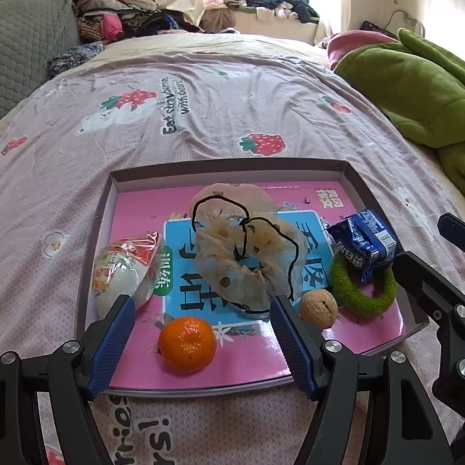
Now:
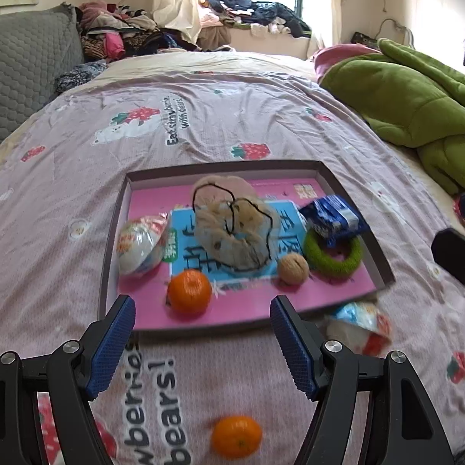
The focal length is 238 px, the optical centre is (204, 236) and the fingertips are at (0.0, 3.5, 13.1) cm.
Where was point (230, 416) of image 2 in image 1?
out of view
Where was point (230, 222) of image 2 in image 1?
[241, 245]
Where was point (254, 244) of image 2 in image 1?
[273, 278]
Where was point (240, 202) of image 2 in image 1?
[256, 222]
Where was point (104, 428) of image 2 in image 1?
out of view
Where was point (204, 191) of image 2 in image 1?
[208, 204]
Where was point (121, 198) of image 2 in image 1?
[104, 203]
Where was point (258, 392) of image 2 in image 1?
[266, 457]
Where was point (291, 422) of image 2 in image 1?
out of view
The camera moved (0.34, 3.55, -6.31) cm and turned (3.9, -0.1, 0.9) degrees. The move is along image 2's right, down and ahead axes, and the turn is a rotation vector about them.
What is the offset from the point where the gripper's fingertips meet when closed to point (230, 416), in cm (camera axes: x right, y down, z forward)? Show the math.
Same point in image 1: out of view, so can't triangulate
Estimated depth: about 14.5 cm
Right of the camera: about 2.0 cm
Down from the camera: about 14.0 cm
From the fingertips = (right, down, depth) - fingertips = (2.0, 14.0, 14.5) - (0.0, 3.5, 13.1) = (2.0, 10.5, 1.4) cm
Between the fingers? no
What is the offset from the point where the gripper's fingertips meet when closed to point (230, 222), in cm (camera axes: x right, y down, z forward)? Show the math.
Same point in image 1: (241, 245)
Lens distortion: small
With the camera's turn undone = (241, 245) rotated by (-3.9, 0.1, -0.9) degrees = (242, 261)
Parallax in y = 261 - 222 = 39 px
Pixels from centre = 261 - 236 = 25 px
Depth = (focal length * move down - pixels from centre * move ahead) / parallax = (238 * 3.55 - 25 * (-6.31)) / 39 = (844.9 - (-157.75)) / 39 = 1002.65 / 39 = 25.7 cm
Right of the camera = (x - centre x) * depth / focal length = (230 - 204) * 25.7 / 238 = 2.8 cm
Down from the camera = (y - centre y) * depth / focal length = (222 - 236) * 25.7 / 238 = -1.5 cm
From the fingertips = (right, down, depth) - fingertips = (2.8, -1.5, 25.7) - (0.0, 3.5, 13.1) = (2.8, -5.0, 12.6) cm
Between the fingers? no
